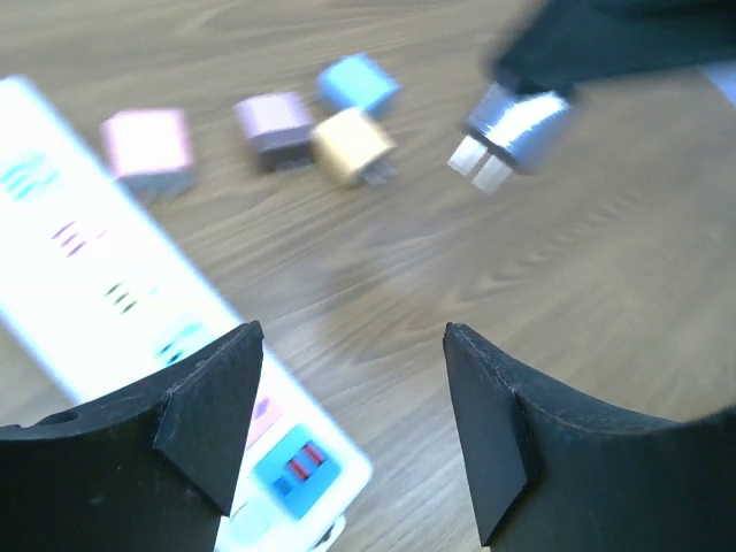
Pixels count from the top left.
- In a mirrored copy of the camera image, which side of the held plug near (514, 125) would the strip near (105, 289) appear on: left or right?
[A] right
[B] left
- A
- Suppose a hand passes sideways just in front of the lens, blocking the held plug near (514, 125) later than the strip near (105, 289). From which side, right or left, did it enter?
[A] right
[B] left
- B
